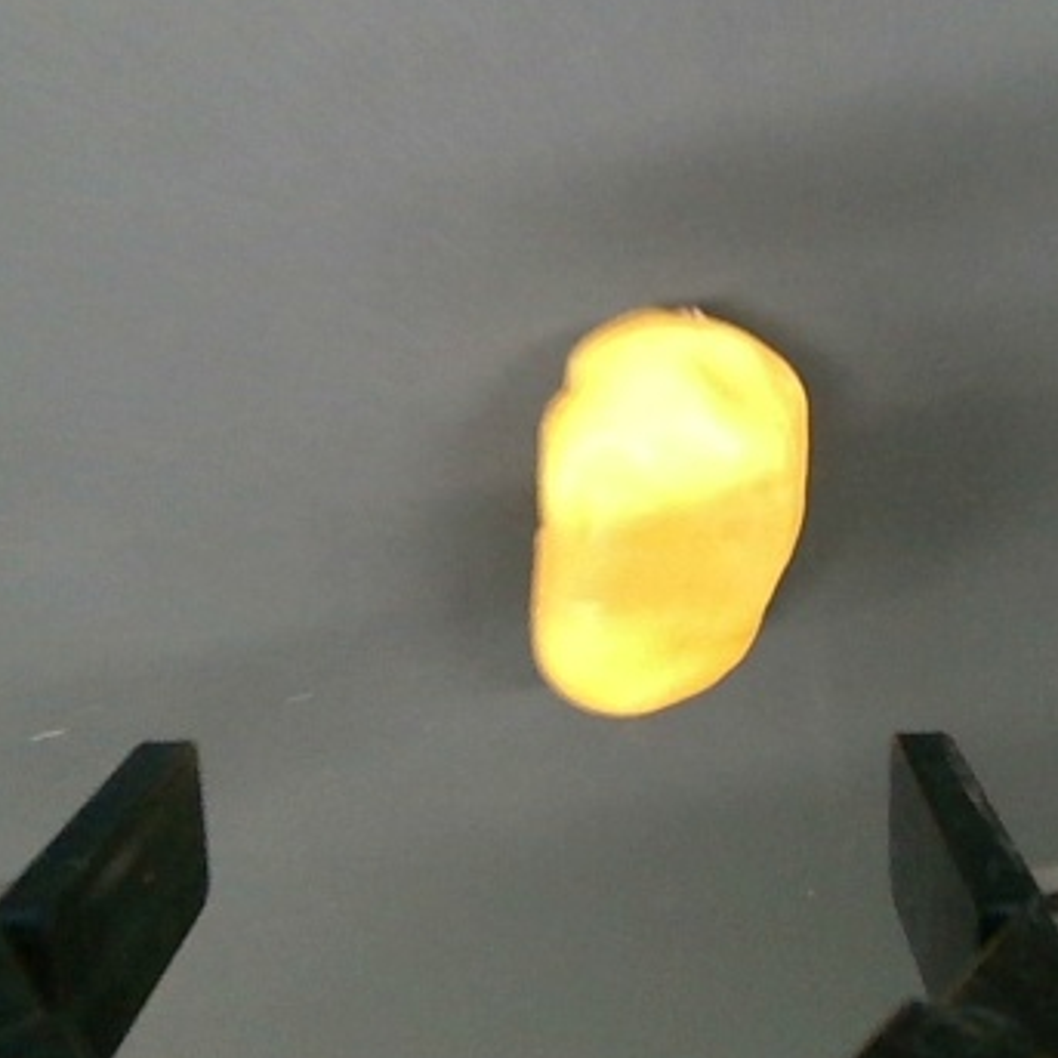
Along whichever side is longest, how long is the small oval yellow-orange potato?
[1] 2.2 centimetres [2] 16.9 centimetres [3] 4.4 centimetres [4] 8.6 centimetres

[4]

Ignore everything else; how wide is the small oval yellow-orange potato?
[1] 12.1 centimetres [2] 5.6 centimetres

[2]

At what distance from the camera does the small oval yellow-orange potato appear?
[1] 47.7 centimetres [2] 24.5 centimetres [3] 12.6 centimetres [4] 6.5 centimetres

[2]

